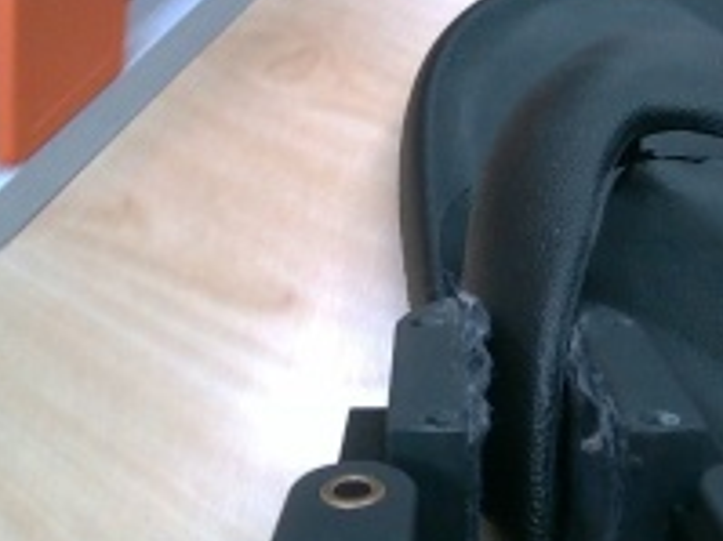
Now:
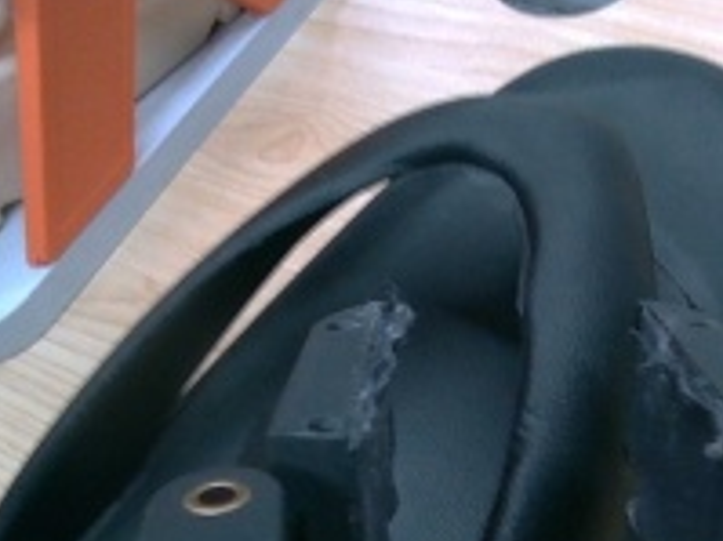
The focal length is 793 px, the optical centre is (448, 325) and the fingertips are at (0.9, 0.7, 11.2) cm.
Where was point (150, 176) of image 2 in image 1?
[140, 79]
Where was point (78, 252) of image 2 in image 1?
[50, 156]
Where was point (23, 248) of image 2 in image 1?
out of view
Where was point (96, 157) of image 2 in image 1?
[79, 50]
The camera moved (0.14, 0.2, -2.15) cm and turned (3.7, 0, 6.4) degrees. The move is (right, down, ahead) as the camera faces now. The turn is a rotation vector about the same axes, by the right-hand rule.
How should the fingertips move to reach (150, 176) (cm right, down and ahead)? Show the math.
In image 1: (140, 79)
Lens distortion: small
Without the rotation = (140, 79) rotated by (-3.7, 0, -6.4) degrees = (123, 169)
Parallax in x = 123 - 150 = -27 px
Pixels from centre = 123 - 448 = -325 px
Depth = (focal length · move right - pixels from centre · move ahead) / parallax = (793 · 0.14 - (-325) · (-2.15)) / (-27) = (111.02 - 698.75) / (-27) = -587.73 / (-27) = 21.8 cm
Right of the camera = (x - centre x) · depth / focal length = (150 - 448) · 21.8 / 793 = -8.2 cm
Down from the camera = (y - centre y) · depth / focal length = (176 - 325) · 21.8 / 793 = -4.1 cm
From the fingertips = (right, down, depth) - fingertips = (-8.2, -4.1, 21.8) - (0.9, 0.7, 11.2) = (-9.1, -4.8, 10.6) cm
Between the fingers? no
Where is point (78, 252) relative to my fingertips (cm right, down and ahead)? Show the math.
In image 1: (50, 156)
Lens distortion: small
Without the rotation = (50, 156) rotated by (-3.7, 0, -6.4) degrees = (41, 254)
Parallax in x = 41 - 78 = -37 px
Pixels from centre = 41 - 448 = -407 px
Depth = (focal length · move right - pixels from centre · move ahead) / parallax = (793 · 0.14 - (-407) · (-2.15)) / (-37) = (111.02 - 875.05) / (-37) = -764.03 / (-37) = 20.6 cm
Right of the camera = (x - centre x) · depth / focal length = (78 - 448) · 20.6 / 793 = -9.6 cm
Down from the camera = (y - centre y) · depth / focal length = (252 - 325) · 20.6 / 793 = -1.9 cm
From the fingertips = (right, down, depth) - fingertips = (-9.6, -1.9, 20.6) - (0.9, 0.7, 11.2) = (-10.5, -2.6, 9.4) cm
Between the fingers? no
